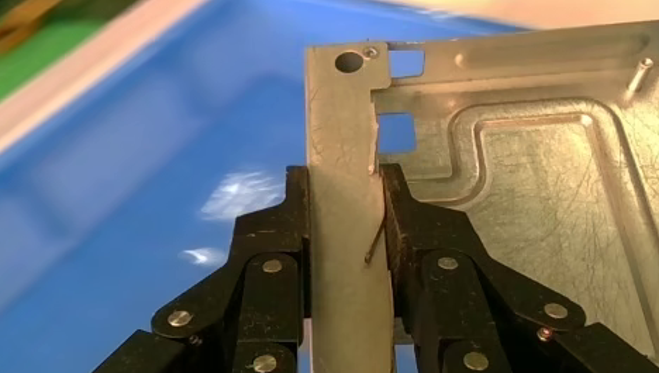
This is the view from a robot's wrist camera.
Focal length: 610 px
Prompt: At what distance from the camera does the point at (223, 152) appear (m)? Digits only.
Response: 0.412

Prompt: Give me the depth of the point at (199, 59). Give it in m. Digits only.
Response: 0.414

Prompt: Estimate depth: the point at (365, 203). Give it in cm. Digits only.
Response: 16.1

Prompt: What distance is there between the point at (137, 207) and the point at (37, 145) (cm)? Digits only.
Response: 7.4

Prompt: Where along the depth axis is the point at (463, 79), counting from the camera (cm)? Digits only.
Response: 19.3

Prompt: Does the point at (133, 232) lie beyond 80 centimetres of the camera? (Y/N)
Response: N

